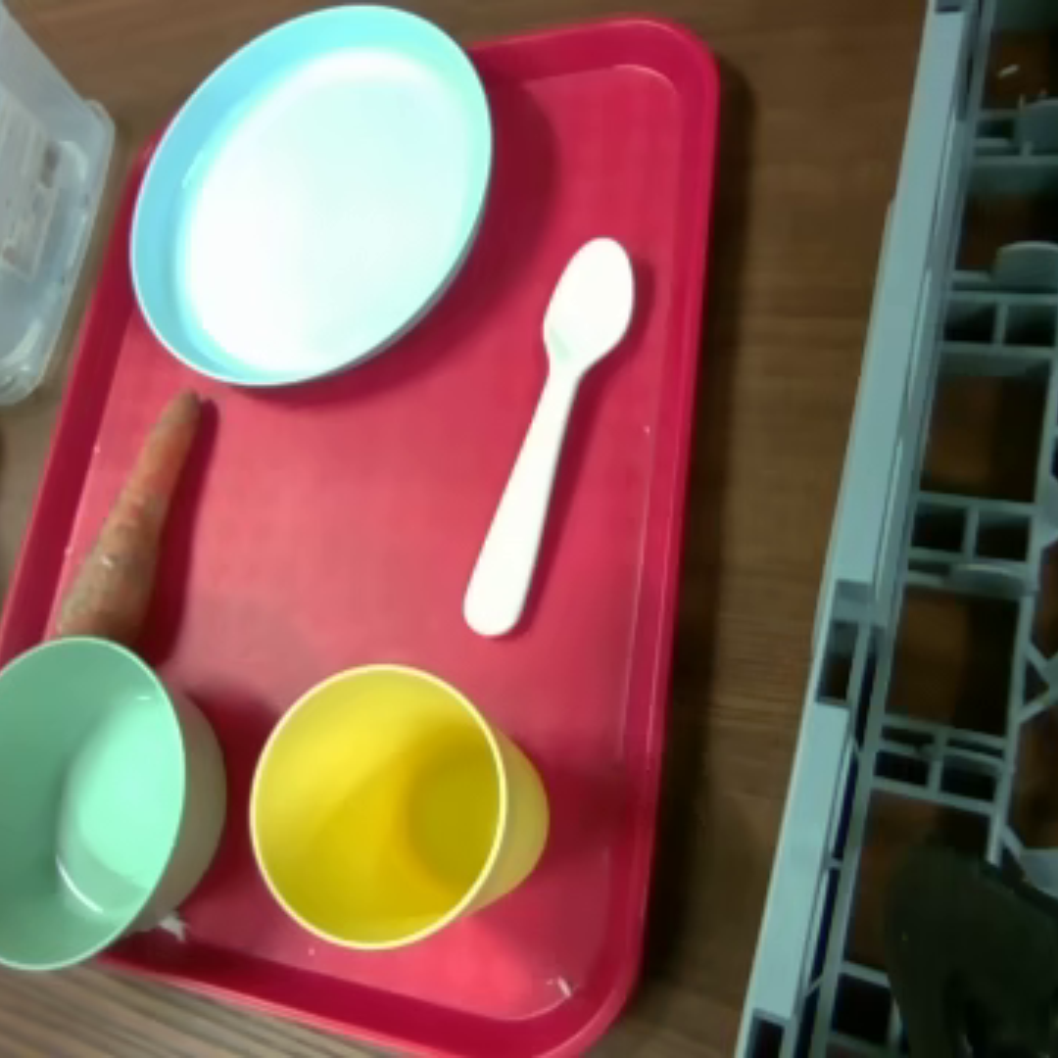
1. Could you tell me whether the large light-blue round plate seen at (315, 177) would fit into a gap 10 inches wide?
yes
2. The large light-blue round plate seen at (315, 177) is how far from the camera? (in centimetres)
~46.0 centimetres
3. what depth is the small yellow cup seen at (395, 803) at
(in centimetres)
~33.2 centimetres
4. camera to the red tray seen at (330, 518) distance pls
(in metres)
~0.399 metres
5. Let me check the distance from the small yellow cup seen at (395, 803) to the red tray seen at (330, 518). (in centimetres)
~12.4 centimetres
